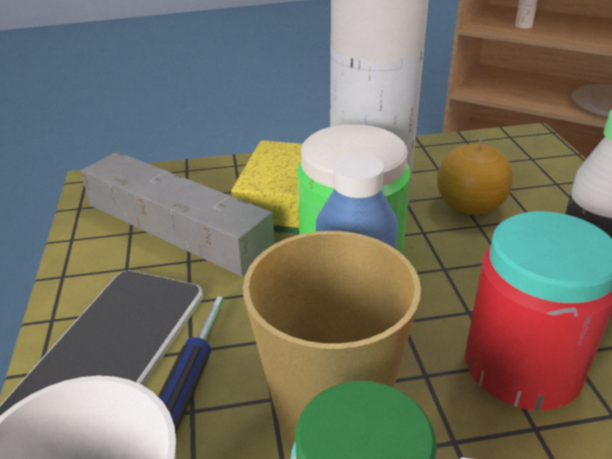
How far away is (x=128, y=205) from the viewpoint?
0.533 meters

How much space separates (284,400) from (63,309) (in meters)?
0.226

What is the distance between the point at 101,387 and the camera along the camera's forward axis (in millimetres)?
292

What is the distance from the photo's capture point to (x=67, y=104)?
7.988ft

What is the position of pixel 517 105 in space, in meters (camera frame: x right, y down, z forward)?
(0.645, -0.378, 1.826)

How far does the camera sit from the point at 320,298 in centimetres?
36.4

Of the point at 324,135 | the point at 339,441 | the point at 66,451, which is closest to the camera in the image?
the point at 339,441

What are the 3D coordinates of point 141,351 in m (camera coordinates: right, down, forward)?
(-0.113, 0.084, 0.410)

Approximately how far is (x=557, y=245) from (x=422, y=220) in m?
0.209

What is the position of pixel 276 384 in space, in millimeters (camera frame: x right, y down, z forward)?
(-16, 81, 314)

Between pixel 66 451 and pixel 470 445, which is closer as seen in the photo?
pixel 66 451

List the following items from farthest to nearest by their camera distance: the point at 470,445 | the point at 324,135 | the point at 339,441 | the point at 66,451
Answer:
1. the point at 324,135
2. the point at 470,445
3. the point at 66,451
4. the point at 339,441

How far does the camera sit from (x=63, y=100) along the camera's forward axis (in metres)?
2.470

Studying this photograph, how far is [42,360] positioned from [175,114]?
6.685 feet

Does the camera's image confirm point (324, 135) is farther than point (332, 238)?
Yes

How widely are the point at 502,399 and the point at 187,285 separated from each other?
0.794ft

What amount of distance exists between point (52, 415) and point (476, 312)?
0.247m

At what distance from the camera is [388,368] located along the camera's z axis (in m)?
0.300

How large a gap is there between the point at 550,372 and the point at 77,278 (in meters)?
0.360

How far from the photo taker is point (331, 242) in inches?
13.59

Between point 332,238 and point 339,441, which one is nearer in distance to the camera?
point 339,441

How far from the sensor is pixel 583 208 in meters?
0.399

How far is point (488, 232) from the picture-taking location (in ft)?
1.733
